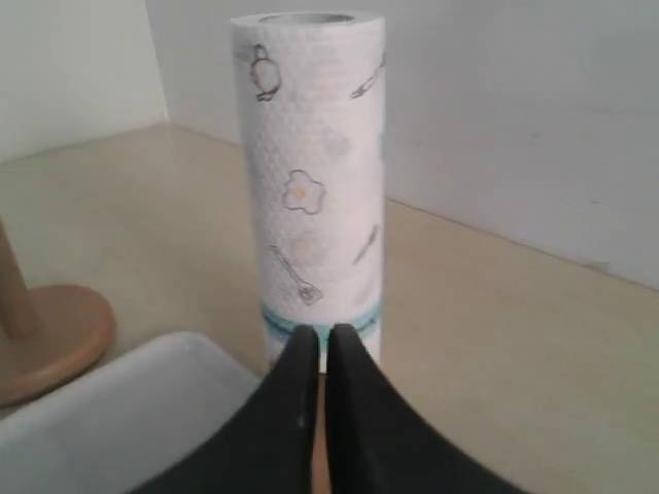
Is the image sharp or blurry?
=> Blurry
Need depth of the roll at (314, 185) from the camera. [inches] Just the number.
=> 10.0
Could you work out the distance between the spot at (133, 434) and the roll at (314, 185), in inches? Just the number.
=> 8.3
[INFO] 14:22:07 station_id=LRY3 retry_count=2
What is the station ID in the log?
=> LRY3
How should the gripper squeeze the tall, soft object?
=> Gently, to avoid crushing it
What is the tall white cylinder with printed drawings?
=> A roll of paper towels
